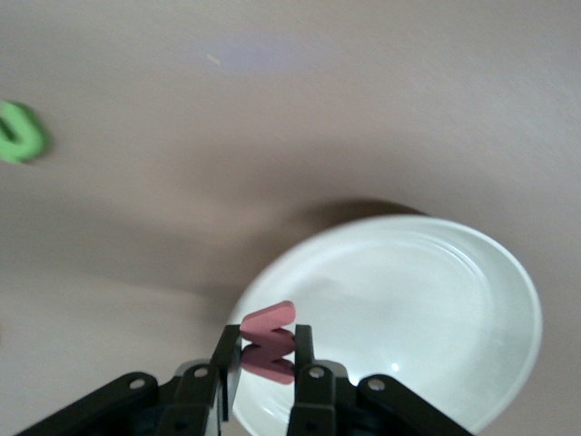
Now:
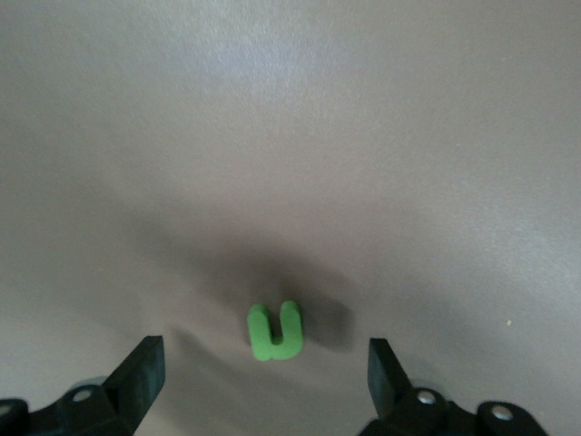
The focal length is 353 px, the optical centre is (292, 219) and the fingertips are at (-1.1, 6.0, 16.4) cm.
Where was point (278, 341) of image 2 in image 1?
[16, 140]
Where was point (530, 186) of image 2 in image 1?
out of view
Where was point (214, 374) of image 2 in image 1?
out of view
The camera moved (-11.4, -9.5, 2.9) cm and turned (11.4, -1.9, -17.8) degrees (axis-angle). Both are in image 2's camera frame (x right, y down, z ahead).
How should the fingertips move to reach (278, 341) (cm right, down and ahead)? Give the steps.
Same point in image 1: (16, 140)
Lens distortion: small
Without the rotation = (16, 140) rotated by (-11.4, 1.9, 17.8) degrees = (70, 139)
Parallax in x = 70 - 278 = -208 px
Pixels from centre = 70 - 292 = -222 px
Depth = (focal length * move right - pixels from centre * move ahead) / parallax = (353 * (-11.4) - (-222) * 2.9) / (-208) = (-4024.2 - (-643.8)) / (-208) = -3380.4 / (-208) = 16.3 cm
Right of the camera = (x - centre x) * depth / focal length = (278 - 292) * 16.3 / 353 = -0.6 cm
Down from the camera = (y - centre y) * depth / focal length = (341 - 219) * 16.3 / 353 = 5.6 cm
Offset = (right, down, depth) - fingertips = (-0.6, 5.6, 16.3) - (-1.1, 6.0, 16.4) = (0.5, -0.4, -0.1) cm
Would the fingertips close on that exact spot? yes
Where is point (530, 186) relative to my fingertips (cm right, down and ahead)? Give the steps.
Same point in image 1: out of view, so can't triangulate
Depth: about 14.7 cm
Right of the camera = (x - centre x) * depth / focal length = (530 - 292) * 14.7 / 353 = 9.9 cm
Down from the camera = (y - centre y) * depth / focal length = (186 - 219) * 14.7 / 353 = -1.4 cm
Offset = (right, down, depth) - fingertips = (9.9, -1.4, 14.7) - (-1.1, 6.0, 16.4) = (11.0, -7.4, -1.7) cm
Would the fingertips close on that exact spot? no
